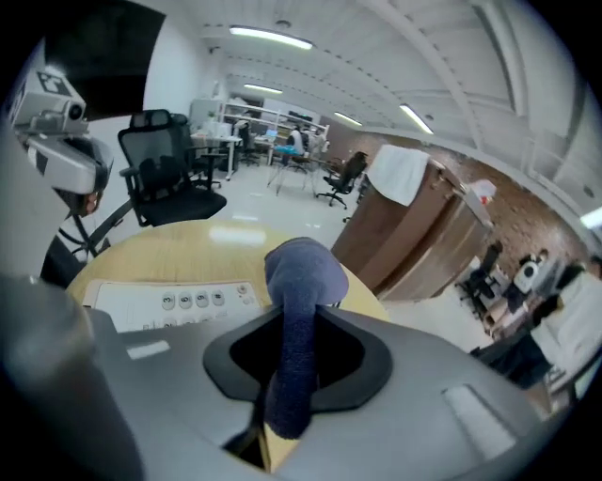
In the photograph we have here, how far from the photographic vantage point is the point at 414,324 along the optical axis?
0.970 metres

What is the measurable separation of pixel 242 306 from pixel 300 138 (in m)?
2.532

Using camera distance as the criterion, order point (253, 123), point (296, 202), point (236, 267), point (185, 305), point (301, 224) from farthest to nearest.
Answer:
point (253, 123)
point (296, 202)
point (301, 224)
point (236, 267)
point (185, 305)

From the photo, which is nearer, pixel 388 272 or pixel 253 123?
pixel 388 272

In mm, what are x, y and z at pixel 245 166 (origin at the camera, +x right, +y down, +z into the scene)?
(-1516, -1876, 3447)

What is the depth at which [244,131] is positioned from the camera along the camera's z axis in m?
2.922

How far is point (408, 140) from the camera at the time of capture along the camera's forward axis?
316.8 centimetres

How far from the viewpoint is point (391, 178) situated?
1.765 feet

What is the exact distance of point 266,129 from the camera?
12.918ft

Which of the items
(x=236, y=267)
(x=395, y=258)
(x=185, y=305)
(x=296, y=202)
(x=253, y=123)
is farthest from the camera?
(x=253, y=123)

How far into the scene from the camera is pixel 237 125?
268.9 centimetres

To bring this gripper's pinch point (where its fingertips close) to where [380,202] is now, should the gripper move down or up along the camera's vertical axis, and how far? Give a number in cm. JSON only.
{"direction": "up", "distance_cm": 22.4}

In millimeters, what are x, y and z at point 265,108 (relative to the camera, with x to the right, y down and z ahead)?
(-1258, -4413, 3814)

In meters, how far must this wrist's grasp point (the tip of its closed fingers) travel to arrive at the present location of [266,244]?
0.203

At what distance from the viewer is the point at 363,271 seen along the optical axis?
0.719m

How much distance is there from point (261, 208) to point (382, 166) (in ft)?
5.617

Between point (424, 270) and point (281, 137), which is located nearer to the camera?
point (424, 270)

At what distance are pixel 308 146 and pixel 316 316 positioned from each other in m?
2.651

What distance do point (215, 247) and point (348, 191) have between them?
8.768ft

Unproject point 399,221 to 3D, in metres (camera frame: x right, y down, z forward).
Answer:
(0.417, -0.064, 0.537)

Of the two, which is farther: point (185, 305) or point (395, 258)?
point (395, 258)

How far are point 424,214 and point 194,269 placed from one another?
81.3 centimetres

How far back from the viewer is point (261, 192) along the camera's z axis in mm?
2423

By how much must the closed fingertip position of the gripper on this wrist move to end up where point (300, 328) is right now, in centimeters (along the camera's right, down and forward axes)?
(0.6, 0.7, -2.5)

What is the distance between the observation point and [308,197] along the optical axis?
2.739 m

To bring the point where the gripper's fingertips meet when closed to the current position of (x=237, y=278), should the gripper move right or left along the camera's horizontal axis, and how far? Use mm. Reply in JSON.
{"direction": "left", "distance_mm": 97}

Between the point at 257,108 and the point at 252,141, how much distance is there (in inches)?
77.46
